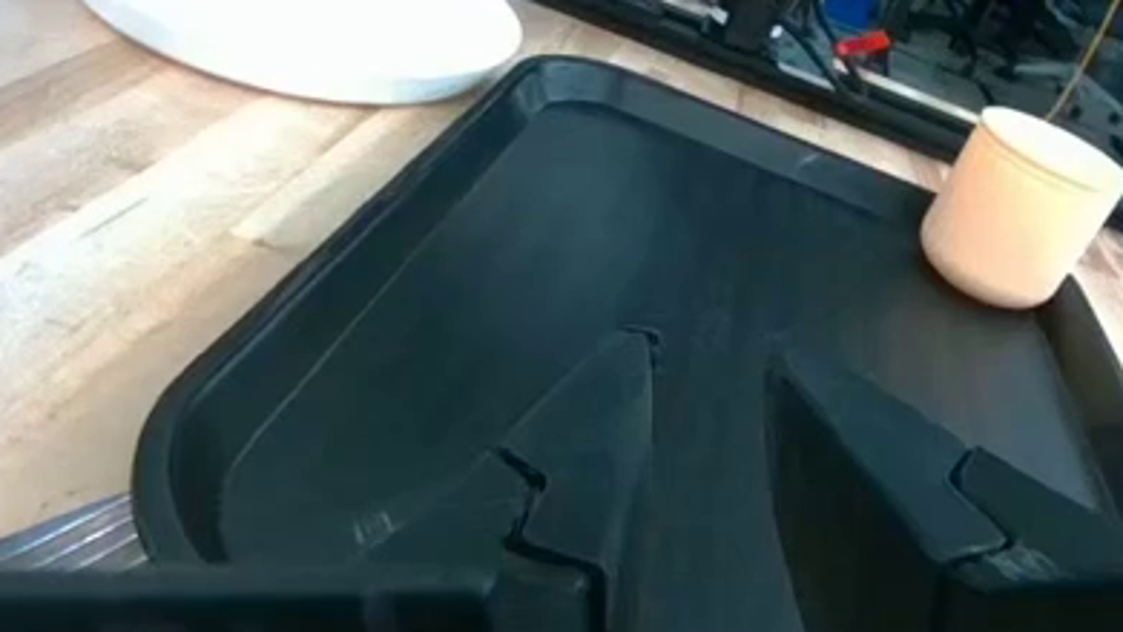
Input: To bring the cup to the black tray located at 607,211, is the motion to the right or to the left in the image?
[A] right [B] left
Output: [B]
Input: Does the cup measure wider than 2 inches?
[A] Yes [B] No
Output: [A]
